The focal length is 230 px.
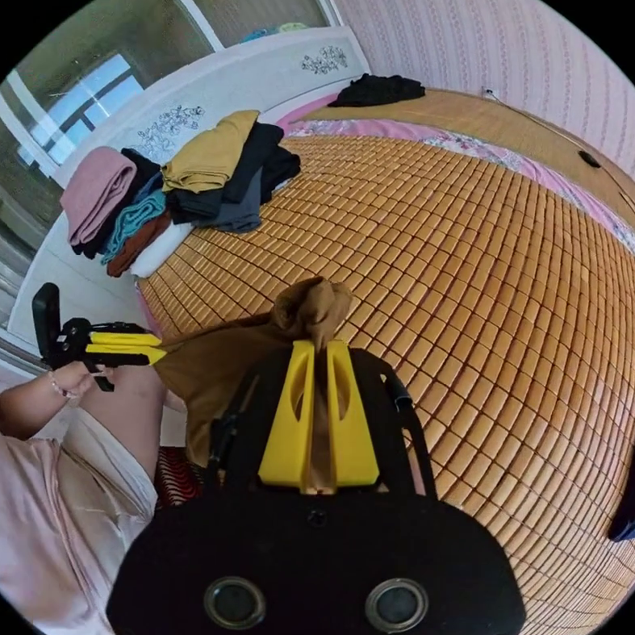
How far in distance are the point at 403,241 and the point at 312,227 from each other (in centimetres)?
20.1

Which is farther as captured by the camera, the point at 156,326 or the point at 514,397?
the point at 156,326

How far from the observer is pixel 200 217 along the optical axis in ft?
1.875

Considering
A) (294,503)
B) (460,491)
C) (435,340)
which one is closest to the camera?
(294,503)

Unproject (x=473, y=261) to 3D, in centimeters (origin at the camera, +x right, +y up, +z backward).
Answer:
(27.8, 10.7, -34.8)

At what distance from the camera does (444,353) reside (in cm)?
29.6

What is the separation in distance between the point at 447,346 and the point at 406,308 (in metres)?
0.088

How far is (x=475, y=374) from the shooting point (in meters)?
0.267

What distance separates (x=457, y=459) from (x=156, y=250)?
2.974 feet

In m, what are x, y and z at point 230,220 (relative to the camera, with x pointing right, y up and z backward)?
(-0.236, 0.267, -0.569)

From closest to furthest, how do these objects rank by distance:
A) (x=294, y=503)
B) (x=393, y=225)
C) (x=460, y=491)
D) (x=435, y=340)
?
(x=294, y=503) → (x=460, y=491) → (x=435, y=340) → (x=393, y=225)

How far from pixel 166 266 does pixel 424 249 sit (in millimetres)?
738

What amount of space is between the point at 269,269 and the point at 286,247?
0.065 metres

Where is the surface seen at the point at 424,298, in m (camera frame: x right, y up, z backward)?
(0.172, 0.034, -0.346)

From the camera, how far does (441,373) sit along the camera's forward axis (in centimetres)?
28.4

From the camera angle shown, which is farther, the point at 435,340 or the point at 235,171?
the point at 235,171

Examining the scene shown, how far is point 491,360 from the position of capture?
0.268 metres

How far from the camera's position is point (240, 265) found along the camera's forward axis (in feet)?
1.645

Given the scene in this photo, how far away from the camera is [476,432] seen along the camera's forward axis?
0.755 feet

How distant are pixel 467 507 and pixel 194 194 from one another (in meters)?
0.839

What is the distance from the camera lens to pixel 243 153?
1.748 feet

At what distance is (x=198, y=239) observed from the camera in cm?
64.2

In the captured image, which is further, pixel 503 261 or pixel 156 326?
pixel 156 326
